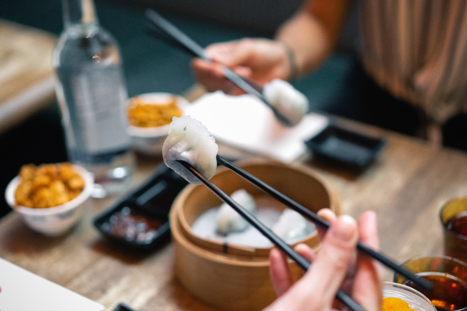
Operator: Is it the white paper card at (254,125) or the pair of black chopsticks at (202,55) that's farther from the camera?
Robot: white paper card
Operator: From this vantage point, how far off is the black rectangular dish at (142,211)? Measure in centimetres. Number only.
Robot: 74.6
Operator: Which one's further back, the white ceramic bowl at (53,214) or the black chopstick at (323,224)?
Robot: white ceramic bowl
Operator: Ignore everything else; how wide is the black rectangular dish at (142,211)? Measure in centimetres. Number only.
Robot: 6.6
